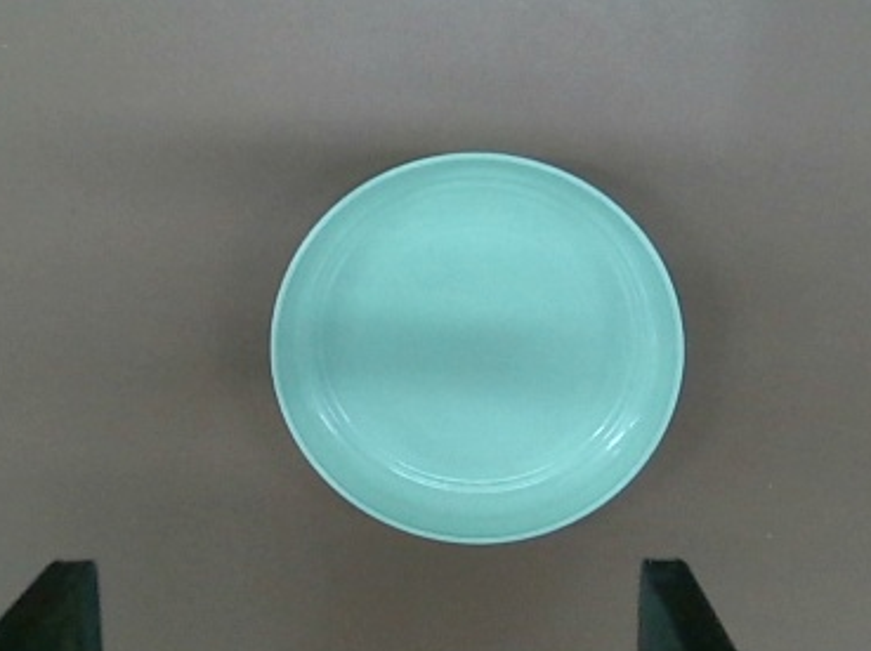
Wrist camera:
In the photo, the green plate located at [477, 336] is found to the right of the gripper.
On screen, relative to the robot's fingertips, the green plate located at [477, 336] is higher.
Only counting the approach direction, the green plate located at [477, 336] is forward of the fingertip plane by 29.4 cm.
